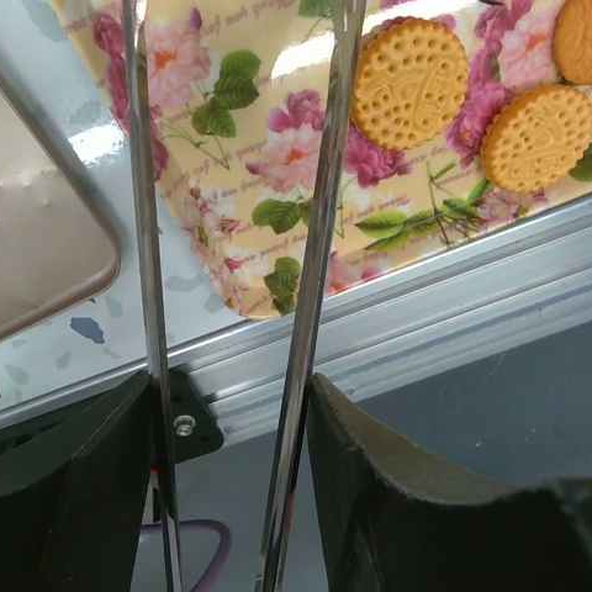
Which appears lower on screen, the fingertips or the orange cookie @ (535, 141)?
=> In the picture, the fingertips appear lower than the orange cookie @ (535, 141).
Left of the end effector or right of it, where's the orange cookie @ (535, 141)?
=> The orange cookie @ (535, 141)? right.
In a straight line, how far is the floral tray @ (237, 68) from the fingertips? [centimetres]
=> Estimated at 12.0 centimetres.
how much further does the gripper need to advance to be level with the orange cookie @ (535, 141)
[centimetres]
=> 10.9 centimetres more.
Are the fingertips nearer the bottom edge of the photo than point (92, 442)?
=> No.
